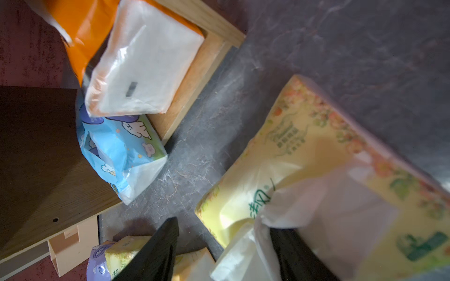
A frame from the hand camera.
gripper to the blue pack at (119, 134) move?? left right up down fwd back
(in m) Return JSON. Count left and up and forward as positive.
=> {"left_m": 0.107, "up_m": 0.018, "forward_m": 0.083}
